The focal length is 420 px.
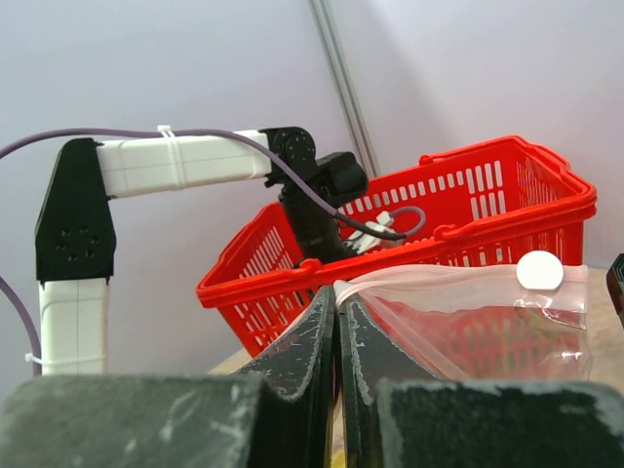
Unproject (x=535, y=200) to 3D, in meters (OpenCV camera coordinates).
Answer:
(0.313, -0.047, 0.562)

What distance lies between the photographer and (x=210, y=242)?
84.2 cm

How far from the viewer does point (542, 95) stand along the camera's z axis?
2.113 feet

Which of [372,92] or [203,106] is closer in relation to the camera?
[203,106]

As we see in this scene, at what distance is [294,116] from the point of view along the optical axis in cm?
92.0

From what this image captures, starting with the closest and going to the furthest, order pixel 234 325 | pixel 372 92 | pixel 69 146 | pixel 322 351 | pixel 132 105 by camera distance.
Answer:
pixel 322 351
pixel 69 146
pixel 234 325
pixel 132 105
pixel 372 92

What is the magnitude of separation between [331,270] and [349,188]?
0.533 feet

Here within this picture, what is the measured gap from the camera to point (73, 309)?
1.354 feet

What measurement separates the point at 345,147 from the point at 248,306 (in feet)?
1.986

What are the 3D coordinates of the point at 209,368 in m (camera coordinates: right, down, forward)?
(-0.204, 0.269, 0.862)

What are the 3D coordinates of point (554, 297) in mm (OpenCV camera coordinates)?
(87, 23, 144)

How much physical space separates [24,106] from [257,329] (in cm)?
49.7

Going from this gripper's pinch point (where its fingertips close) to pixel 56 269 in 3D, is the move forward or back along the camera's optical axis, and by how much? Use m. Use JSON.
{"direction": "forward", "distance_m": 0.248}

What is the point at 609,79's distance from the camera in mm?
560

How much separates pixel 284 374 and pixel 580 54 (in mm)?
700

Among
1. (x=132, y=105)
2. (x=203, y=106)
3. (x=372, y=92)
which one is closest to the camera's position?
(x=132, y=105)

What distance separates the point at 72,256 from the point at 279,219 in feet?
1.270

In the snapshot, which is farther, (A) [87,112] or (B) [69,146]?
(A) [87,112]

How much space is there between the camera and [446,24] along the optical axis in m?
0.726

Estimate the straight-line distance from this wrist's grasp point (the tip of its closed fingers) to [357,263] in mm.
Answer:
291

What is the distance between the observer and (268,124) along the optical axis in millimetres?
889

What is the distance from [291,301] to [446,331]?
35.2 centimetres

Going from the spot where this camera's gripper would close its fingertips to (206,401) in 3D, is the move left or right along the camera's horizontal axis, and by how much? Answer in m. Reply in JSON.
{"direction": "left", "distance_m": 0.018}

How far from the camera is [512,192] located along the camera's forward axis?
0.661 meters

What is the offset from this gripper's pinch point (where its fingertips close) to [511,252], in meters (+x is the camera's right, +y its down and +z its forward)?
(0.195, -0.003, 0.267)

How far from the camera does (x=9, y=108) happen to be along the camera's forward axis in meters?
0.656
